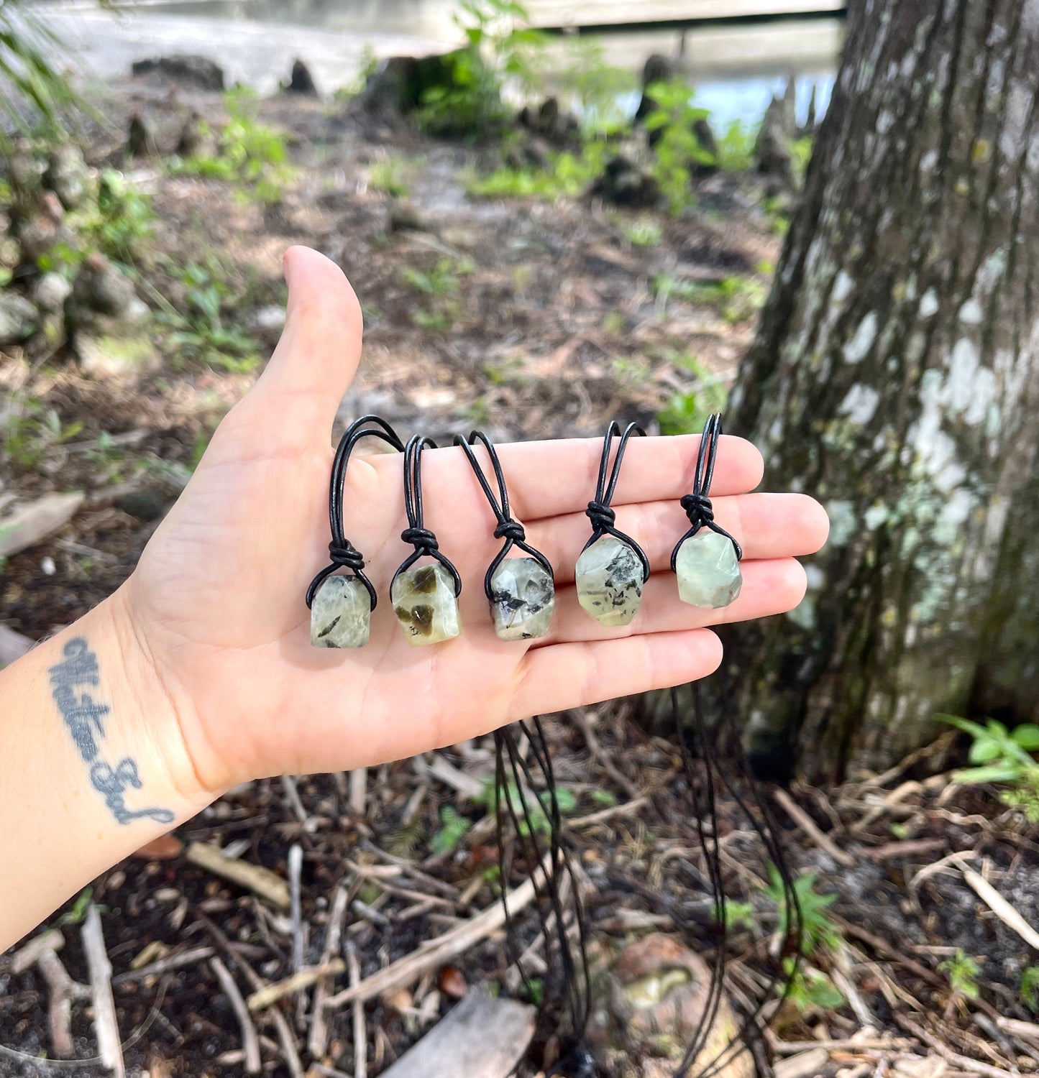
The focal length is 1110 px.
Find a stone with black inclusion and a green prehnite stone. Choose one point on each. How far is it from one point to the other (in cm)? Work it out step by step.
Stone with black inclusion: at (426, 604), depth ≈ 27.3 cm
Green prehnite stone: at (610, 581), depth ≈ 27.6 cm
Offset in the image plane ≈ 4.6 cm
Depth offset = 27.6 - 27.3 = 0.3 cm
Straight-line distance = √(offset in the image plane² + depth offset²) = √(4.6² + 0.3²) = 4.6 cm
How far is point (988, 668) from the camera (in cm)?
35.0
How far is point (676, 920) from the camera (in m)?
0.317
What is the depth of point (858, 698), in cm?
34.5
